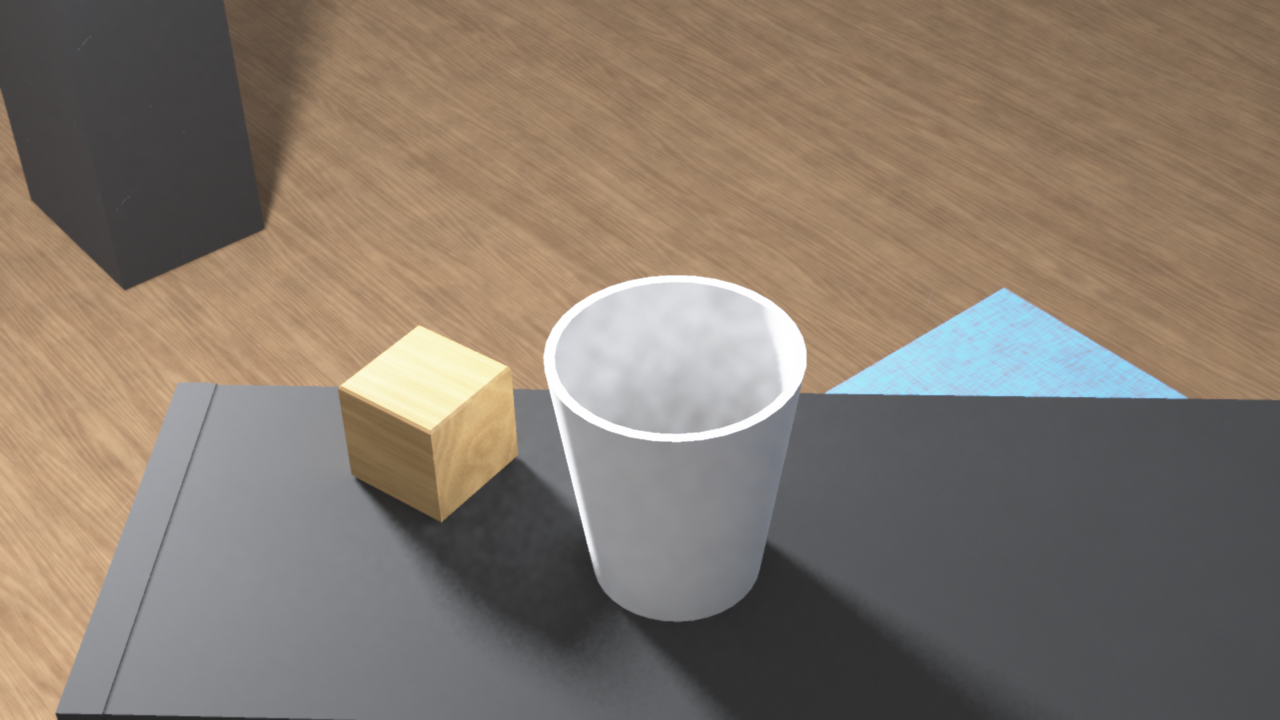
how far is it the cube at 429,422 to the cup at 675,490
Tell me briefly.
Answer: Around 0.102 meters, point to point.
Check if the cup at 675,490 is closer to camera than pixel 201,480.
Answer: yes
Say the depth of the cube at 429,422. Tell me briefly.
Answer: Roughly 0.599 meters.
Is pixel 799,561 in excess of 0.3 meters from the lens?
Answer: yes
Camera-to-pixel 756,497 range? Tell me briefly.
Answer: Depth: 0.555 meters.
